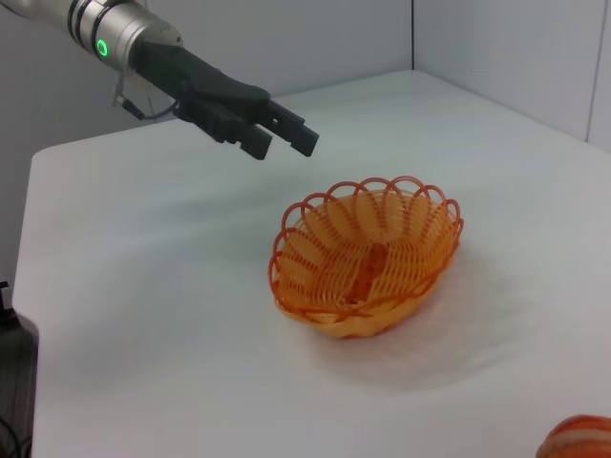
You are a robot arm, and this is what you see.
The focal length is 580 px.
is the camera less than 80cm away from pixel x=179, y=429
yes

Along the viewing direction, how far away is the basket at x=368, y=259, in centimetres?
44.7cm

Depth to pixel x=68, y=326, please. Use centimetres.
44.5cm

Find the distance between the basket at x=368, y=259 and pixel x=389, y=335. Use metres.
0.073m

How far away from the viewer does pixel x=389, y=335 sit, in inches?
15.5in

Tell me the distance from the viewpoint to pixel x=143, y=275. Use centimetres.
49.6cm

